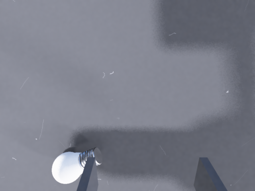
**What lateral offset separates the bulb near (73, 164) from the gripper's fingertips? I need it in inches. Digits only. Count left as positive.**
1.8

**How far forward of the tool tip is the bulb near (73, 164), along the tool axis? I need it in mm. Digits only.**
14

